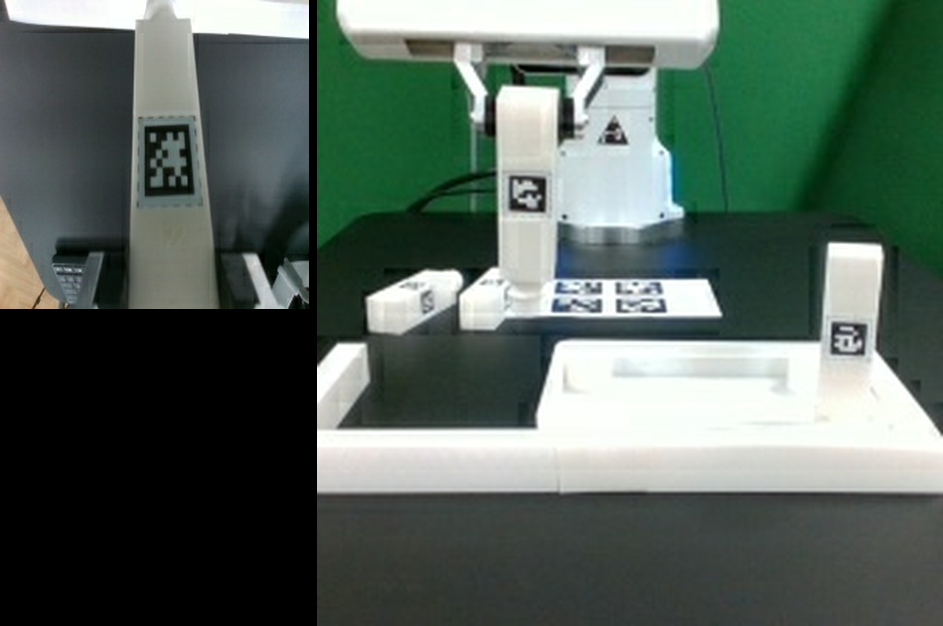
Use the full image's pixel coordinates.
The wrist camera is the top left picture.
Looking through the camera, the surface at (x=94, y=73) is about 28.1 cm away.
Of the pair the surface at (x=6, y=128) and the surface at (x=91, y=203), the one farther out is the surface at (x=91, y=203).
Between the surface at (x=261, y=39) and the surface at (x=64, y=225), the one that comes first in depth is the surface at (x=261, y=39).
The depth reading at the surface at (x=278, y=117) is 30.3 cm.
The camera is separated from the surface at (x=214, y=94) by 28.9 cm.
